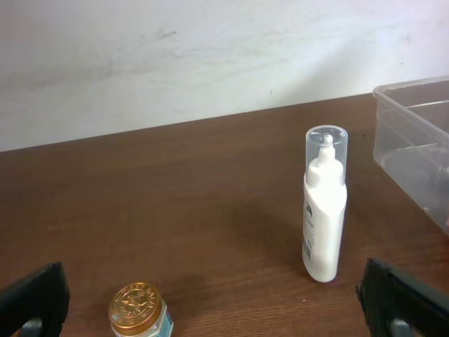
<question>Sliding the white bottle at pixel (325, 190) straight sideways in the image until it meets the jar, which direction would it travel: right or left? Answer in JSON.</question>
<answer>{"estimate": "left"}</answer>
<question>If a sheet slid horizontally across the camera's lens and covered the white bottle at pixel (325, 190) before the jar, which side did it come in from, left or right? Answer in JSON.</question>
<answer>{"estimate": "right"}</answer>
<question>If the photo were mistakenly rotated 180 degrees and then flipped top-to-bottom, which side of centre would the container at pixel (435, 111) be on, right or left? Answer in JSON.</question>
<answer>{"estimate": "left"}</answer>
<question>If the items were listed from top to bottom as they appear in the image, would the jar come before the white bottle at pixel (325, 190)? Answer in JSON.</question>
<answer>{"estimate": "no"}</answer>
